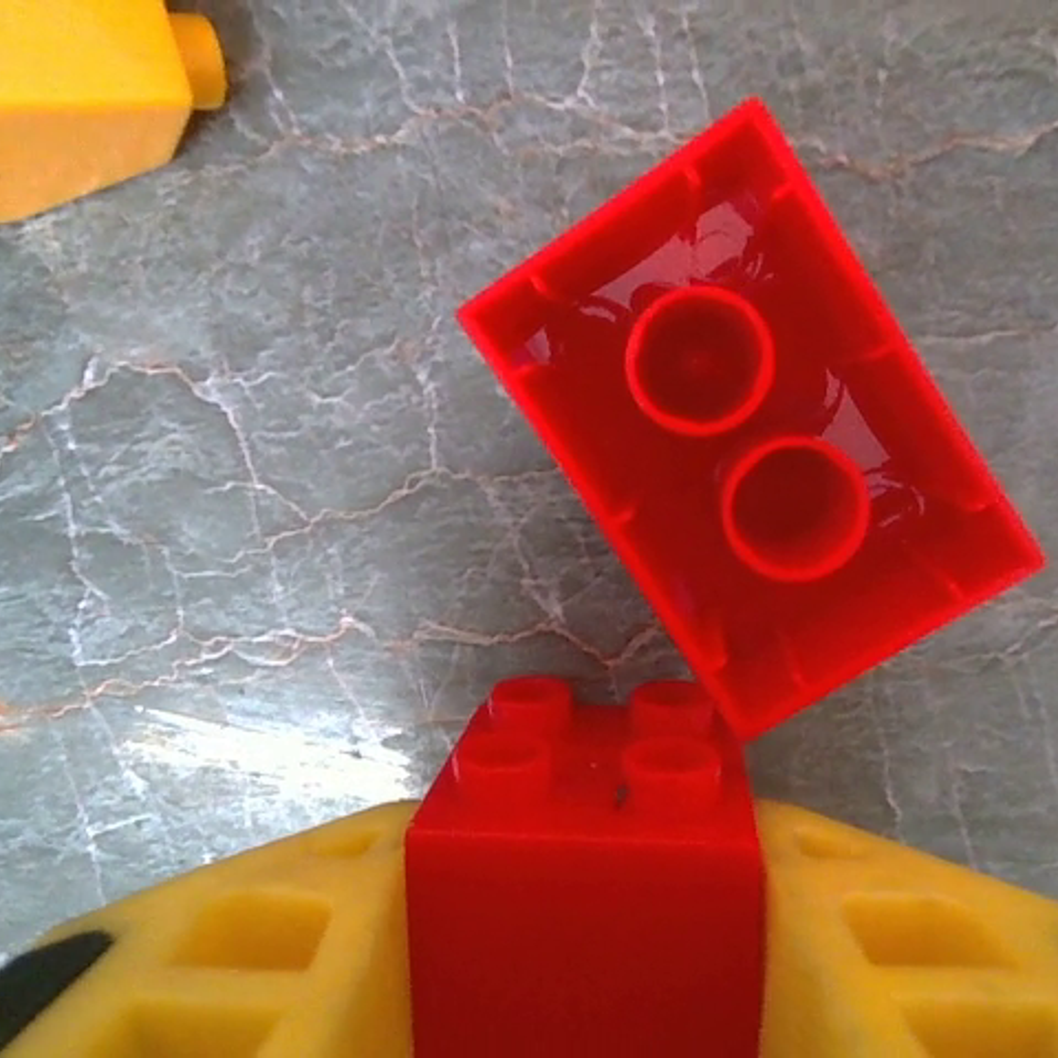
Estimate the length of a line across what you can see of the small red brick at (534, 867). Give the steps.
True size ≈ 3.1 cm
Endpoints: (406, 867), (763, 867)
Size in the image = 763 − 406 = 357 px
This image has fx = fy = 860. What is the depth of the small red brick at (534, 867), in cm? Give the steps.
Distance = focal length × true size / size in the image = 860 × 3.1 / 357 = 7.5 cm
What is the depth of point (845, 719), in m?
0.103
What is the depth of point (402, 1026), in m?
0.072
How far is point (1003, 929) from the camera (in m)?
0.066
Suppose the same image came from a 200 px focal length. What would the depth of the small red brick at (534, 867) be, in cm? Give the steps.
Distance = focal length × true size / size in the image = 200 × 3.1 / 357 = 1.7 cm
